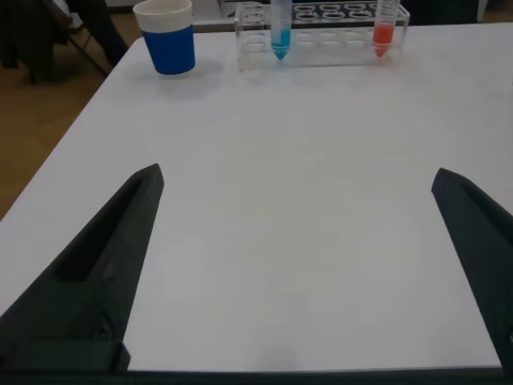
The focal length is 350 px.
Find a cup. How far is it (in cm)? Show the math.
Pixel: (162, 15)
Edges: (145, 38), (193, 35)
Span in the image = √((193 - 145)² + (38 - 35)²) = 48 px
Actual span ≈ 6.3 cm
Depth = focal length · actual span / span in the image = 350 · 6.3 / 48 = 45.9 cm
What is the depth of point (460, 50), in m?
0.539
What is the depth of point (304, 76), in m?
0.491
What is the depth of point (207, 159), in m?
0.360
